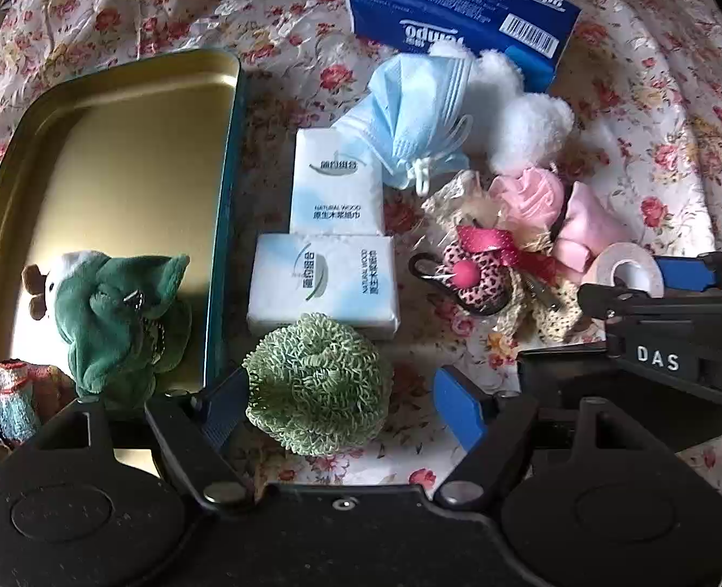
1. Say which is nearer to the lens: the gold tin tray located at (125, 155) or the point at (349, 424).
The point at (349, 424).
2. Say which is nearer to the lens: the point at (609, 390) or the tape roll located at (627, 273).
The point at (609, 390).
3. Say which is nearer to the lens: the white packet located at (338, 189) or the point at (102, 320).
The point at (102, 320).
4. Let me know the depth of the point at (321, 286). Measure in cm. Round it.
20 centimeters.
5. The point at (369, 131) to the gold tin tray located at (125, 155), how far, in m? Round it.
0.18 meters.
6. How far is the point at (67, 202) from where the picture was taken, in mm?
237 millimeters.
